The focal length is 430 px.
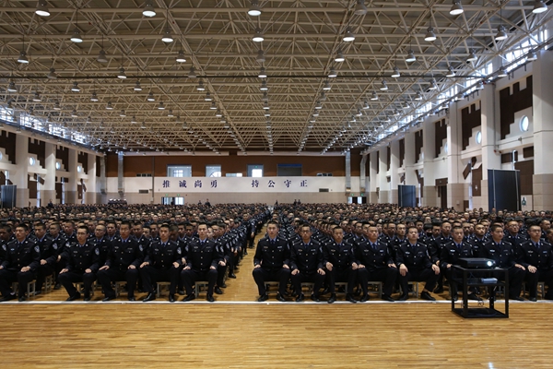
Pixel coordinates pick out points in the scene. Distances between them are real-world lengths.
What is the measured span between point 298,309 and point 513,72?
19665 millimetres

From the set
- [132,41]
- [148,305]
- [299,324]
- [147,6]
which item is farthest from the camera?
[132,41]

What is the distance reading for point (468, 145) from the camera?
27125 mm

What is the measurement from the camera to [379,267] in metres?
8.13

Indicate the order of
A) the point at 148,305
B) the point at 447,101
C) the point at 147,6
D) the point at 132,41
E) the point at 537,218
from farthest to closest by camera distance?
the point at 447,101 > the point at 132,41 > the point at 537,218 > the point at 147,6 > the point at 148,305

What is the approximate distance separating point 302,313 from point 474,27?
14847 millimetres

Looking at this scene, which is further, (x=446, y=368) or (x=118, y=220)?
(x=118, y=220)

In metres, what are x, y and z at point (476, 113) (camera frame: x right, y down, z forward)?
(12.21, -4.35, 25.94)

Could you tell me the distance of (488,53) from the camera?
20.1 meters

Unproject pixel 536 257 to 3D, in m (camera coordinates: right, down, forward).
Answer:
(4.97, 1.40, 8.12)

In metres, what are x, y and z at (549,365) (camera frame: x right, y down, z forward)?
(3.09, 2.05, 4.82)

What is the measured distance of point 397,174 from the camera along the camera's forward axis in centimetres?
4062

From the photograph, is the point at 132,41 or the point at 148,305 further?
the point at 132,41

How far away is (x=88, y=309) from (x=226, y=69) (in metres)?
17.4

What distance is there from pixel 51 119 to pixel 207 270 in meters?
29.8

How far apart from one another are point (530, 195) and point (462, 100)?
8.97m

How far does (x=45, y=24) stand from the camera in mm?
17359

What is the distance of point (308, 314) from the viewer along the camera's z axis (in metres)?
7.00

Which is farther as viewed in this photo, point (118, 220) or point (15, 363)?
point (118, 220)

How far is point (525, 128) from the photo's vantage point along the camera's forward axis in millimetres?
20875

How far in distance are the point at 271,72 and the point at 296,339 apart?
2010 centimetres

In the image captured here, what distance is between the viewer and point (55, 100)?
2728 centimetres

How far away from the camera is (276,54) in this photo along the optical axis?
19.7m
